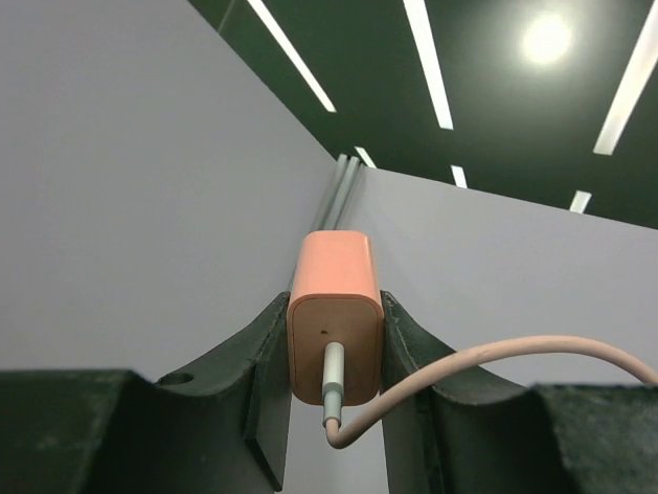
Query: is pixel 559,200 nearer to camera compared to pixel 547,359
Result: No.
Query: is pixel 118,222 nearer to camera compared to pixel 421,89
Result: Yes.
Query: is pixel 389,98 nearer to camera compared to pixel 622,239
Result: No.
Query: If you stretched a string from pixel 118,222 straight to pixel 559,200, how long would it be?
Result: 3.07 meters.
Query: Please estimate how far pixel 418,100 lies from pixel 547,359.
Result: 2.23 meters.
